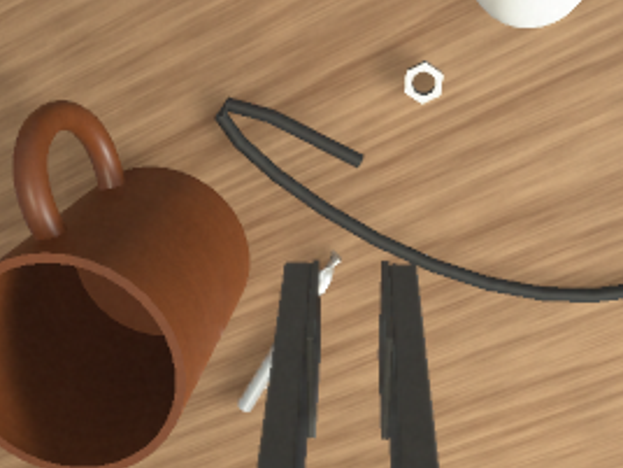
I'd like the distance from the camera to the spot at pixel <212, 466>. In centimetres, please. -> Around 35.6 centimetres.
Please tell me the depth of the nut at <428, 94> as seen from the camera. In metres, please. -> It's 0.277 metres away.
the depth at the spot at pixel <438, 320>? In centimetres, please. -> Roughly 31.5 centimetres.
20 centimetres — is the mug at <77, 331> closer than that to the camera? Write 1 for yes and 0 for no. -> 0
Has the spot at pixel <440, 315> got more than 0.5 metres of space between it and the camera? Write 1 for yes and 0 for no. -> 0
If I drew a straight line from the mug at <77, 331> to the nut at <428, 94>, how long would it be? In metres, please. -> Best guess: 0.161 metres.
